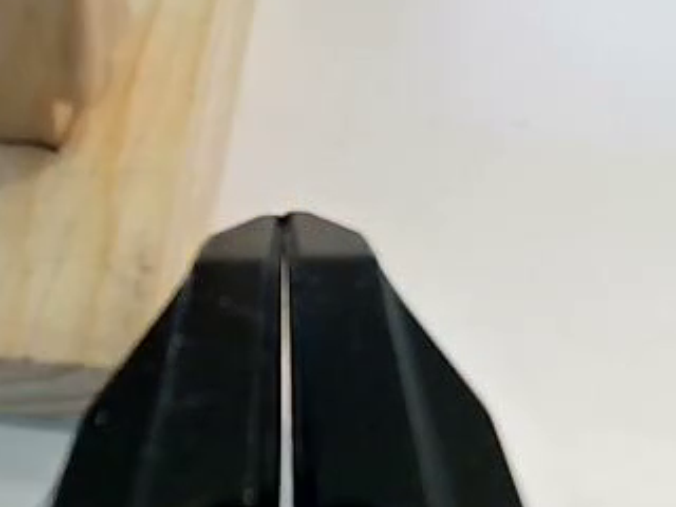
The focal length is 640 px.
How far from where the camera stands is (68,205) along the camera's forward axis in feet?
0.316

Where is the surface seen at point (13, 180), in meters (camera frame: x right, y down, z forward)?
(-0.052, -0.012, 0.097)

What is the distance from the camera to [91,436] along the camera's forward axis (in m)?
0.059

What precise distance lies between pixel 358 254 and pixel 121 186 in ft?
0.141

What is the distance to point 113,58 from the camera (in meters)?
0.110

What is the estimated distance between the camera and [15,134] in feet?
0.327

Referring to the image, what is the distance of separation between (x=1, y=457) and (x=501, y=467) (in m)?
0.072

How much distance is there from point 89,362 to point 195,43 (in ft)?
0.219

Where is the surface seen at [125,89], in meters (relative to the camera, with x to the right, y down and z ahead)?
(-0.038, -0.030, 0.110)

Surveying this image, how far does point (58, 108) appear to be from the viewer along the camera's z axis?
0.323 ft

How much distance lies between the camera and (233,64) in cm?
13.6

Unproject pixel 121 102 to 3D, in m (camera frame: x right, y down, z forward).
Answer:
(-0.038, -0.027, 0.109)

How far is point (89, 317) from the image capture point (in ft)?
0.291

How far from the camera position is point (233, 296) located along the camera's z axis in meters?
0.071

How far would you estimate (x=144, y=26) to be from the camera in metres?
0.122
